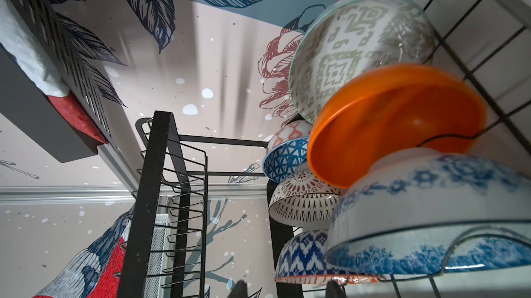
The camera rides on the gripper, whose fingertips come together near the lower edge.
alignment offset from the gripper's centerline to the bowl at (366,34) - right by 7.3 centimetres, up by 11.4 centimetres
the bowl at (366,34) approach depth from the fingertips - 16.2 centimetres
